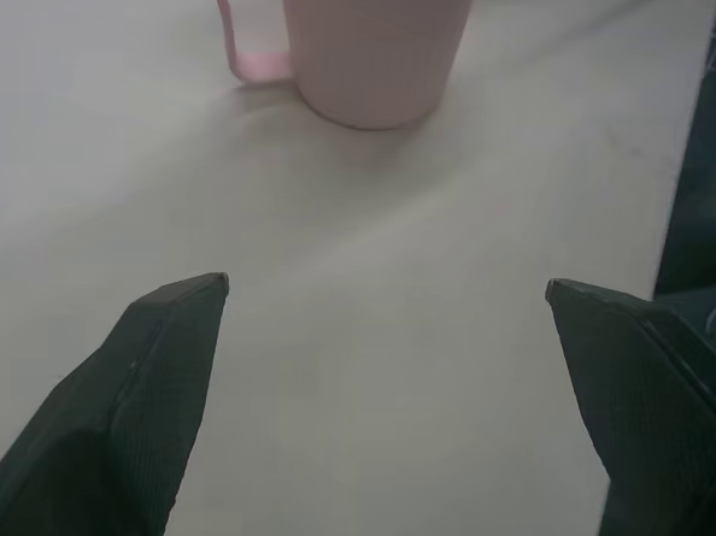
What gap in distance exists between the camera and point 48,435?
55 mm

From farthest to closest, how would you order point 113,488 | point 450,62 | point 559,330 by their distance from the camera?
point 450,62 → point 559,330 → point 113,488

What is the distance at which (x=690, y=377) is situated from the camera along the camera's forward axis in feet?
0.20

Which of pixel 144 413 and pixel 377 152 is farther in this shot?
pixel 377 152

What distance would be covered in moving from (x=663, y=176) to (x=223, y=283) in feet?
0.67

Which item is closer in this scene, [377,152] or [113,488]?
[113,488]

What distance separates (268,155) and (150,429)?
157 millimetres

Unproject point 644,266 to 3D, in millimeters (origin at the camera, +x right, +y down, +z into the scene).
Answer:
(118, 0, 195)

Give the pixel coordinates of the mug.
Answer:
(376, 45)

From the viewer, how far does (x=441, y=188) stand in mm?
201

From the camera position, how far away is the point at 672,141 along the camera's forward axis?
219 mm

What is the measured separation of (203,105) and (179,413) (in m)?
0.17

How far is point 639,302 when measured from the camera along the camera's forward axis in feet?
0.25

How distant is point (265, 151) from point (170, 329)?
14.8 cm

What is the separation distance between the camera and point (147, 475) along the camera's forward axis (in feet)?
0.21

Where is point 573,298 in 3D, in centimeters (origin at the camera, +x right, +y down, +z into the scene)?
(4.2, 0.6, 9.2)

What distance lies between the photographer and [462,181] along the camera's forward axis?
202mm

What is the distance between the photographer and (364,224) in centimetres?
19.3
